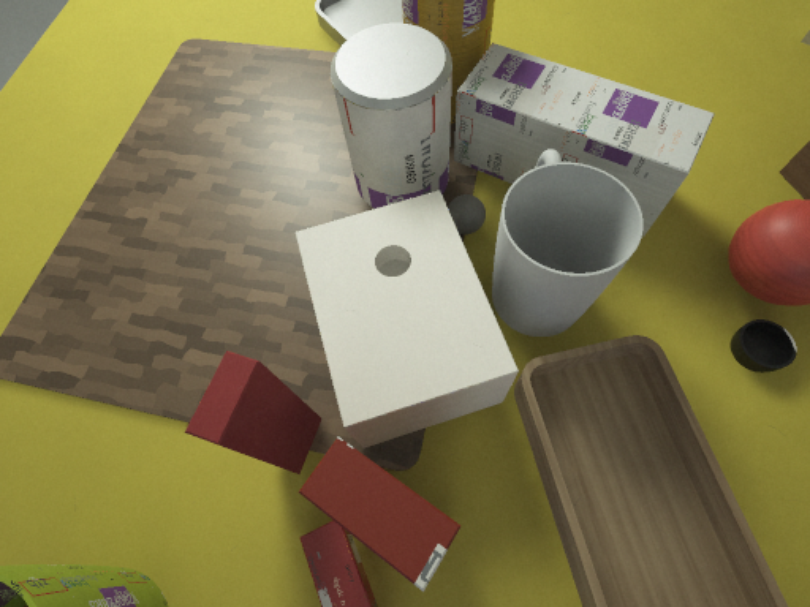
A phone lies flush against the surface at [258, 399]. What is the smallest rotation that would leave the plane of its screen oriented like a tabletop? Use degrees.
90
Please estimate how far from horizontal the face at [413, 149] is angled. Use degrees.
90
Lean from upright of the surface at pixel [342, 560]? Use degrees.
89
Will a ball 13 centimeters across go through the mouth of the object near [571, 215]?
no
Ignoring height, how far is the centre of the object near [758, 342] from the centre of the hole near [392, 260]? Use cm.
23
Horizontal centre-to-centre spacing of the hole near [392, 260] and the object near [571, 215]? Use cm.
10
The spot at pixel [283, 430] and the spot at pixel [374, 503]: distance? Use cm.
9
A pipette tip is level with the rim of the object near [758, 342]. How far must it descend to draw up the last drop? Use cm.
1
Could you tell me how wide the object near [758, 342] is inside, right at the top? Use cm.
3
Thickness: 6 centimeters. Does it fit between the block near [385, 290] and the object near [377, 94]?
no
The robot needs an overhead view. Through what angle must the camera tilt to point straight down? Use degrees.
25
